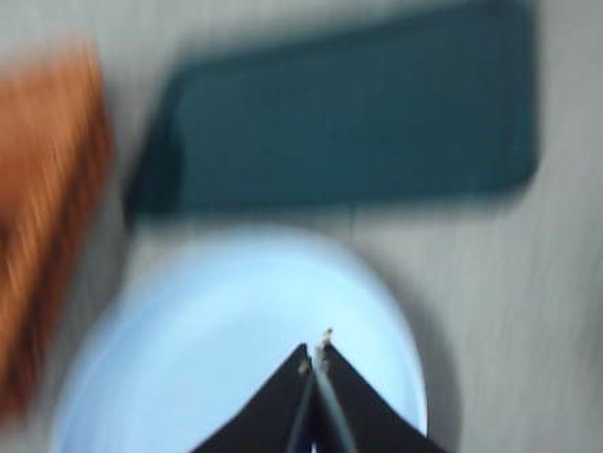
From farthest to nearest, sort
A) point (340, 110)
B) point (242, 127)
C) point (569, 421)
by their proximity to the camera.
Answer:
point (242, 127) > point (340, 110) > point (569, 421)

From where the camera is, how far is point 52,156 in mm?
369

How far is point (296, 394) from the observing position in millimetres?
103

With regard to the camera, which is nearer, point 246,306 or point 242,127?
point 246,306

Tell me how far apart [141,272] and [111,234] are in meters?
0.04

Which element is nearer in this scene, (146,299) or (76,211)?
(146,299)

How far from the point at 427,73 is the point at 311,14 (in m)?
0.11

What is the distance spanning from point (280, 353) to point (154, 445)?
0.08 m

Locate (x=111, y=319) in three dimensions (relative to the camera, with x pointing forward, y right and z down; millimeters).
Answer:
(375, -116, 57)

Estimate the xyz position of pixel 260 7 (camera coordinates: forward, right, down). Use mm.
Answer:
(441, -29, -156)

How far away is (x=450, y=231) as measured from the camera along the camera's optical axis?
0.997ft

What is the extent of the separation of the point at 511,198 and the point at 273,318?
0.14 metres

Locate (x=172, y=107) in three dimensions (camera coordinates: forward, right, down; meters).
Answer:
(0.431, -0.090, -0.083)

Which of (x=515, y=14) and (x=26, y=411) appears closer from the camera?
(x=515, y=14)

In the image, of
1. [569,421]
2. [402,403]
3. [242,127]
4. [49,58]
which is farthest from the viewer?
[49,58]

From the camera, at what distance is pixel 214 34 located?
44.8 centimetres

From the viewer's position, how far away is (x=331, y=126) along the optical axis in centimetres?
35.9

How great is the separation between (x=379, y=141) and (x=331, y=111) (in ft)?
0.13

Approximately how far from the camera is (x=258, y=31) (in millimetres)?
425

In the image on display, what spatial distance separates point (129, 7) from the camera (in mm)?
519

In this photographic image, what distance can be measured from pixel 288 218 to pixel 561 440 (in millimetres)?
180

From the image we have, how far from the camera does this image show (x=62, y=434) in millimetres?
325

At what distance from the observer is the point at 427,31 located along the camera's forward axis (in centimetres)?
36.0
